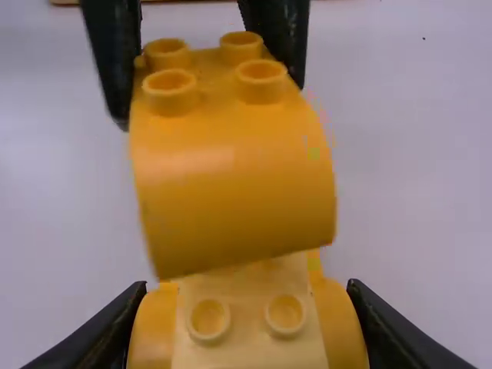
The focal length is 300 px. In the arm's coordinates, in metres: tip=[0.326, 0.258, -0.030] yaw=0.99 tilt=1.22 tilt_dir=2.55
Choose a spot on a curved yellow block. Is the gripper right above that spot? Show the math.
Curved yellow block: pixel (231, 193)
Spot straight below the gripper: (249, 298)
Error right in the picture ≈ -0.004 m
Error up in the picture ≈ -0.005 m (measured in the arm's xy plane; from this camera angle, the point appears above the landing spot)
Picture right, in the arm's axes = (cos(yaw), sin(yaw)) = (cos(0.99), sin(0.99)) = (0.549, 0.836)
Picture up, in the arm's axes = (-sin(yaw), cos(yaw)) = (-0.836, 0.549)
Move = error right × picture right + error up × picture up = -0.004 × (0.549, 0.836) + (-0.005) × (-0.836, 0.549) = (0.002, -0.006) m
New position = tip + move = (0.326, 0.258) + (0.002, -0.006) = (0.328, 0.252) m
Length of the move = √(0.002² + (-0.006)²) = 0.006 m
Lined up (within 0.02 m)? 0.006 < 0.02, so yes
